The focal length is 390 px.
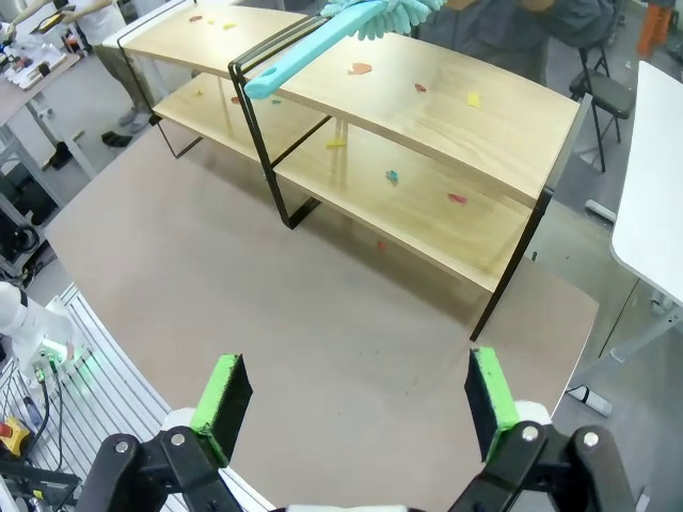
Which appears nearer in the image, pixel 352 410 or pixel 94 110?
pixel 352 410

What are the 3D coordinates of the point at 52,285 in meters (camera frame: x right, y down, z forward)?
(-1.652, 0.135, 1.779)

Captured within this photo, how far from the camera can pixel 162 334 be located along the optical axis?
656 millimetres

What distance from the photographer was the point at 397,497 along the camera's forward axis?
48.4 centimetres

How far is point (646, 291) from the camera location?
1460 mm

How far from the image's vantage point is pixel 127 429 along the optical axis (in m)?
0.696

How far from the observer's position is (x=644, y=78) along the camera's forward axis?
0.999 m

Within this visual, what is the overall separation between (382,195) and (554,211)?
1596 millimetres

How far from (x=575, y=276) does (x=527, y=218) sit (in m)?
1.338

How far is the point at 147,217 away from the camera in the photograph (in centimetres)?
81.2

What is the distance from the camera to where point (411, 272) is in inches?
26.52

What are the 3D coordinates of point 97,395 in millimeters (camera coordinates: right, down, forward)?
(-568, 312, 739)

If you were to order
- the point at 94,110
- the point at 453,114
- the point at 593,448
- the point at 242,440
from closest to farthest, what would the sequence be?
the point at 593,448, the point at 453,114, the point at 242,440, the point at 94,110

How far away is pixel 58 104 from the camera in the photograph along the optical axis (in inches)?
116.10

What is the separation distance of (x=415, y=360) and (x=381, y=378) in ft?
0.203

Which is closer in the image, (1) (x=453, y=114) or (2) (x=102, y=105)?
(1) (x=453, y=114)

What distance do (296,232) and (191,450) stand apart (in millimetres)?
667

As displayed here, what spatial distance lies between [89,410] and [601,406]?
1767 mm

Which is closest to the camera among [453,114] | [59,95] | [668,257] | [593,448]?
[593,448]

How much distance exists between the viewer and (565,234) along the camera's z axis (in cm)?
168.9

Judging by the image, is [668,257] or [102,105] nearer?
[668,257]

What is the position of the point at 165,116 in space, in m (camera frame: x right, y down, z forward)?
(-0.381, -0.318, 0.743)

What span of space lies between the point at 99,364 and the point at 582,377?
1538 millimetres
